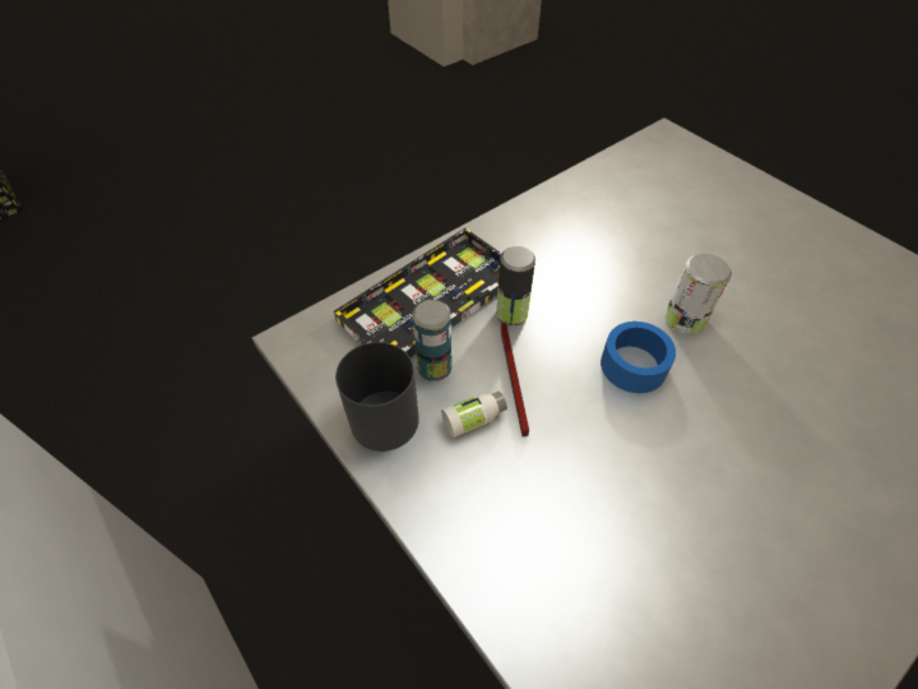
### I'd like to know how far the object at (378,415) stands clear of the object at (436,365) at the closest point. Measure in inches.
1.5 in

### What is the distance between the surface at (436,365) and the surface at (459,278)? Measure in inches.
8.6 in

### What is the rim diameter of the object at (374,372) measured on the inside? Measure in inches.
3.9 in

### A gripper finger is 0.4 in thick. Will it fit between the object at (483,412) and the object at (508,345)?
Yes

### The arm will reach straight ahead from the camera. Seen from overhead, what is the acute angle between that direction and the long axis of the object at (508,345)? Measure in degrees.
6°

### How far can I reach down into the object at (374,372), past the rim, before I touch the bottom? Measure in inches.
4.7 in

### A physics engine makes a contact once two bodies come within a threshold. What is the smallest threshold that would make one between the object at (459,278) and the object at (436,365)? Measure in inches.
0.6 in

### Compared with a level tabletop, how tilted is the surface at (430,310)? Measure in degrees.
0°

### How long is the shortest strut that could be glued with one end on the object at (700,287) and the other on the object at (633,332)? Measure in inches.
2.1 in

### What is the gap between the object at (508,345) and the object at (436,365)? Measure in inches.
3.4 in

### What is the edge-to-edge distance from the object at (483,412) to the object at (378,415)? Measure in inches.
1.3 in

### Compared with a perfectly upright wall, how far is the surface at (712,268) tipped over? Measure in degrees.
90°

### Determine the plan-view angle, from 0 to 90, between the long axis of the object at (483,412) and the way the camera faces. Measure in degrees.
65°

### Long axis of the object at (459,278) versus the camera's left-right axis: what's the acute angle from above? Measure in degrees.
43°

